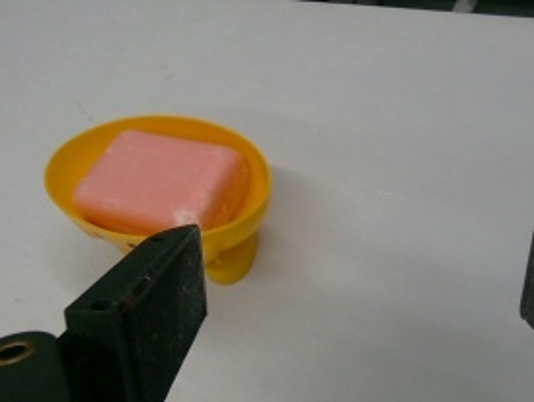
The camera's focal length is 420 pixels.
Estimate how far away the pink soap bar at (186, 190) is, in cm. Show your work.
Real size ≈ 7.8 cm
Opposite edges: (88, 173), (241, 201)
Size in pixels = √((241 − 88)² + (201 − 173)²) = 156 px
Distance from the camera = focal length × real size ÷ size in pixels = 420 × 7.8 ÷ 156 = 21.0 cm
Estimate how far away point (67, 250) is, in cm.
25.9
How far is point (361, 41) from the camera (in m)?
0.34
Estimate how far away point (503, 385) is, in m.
0.18
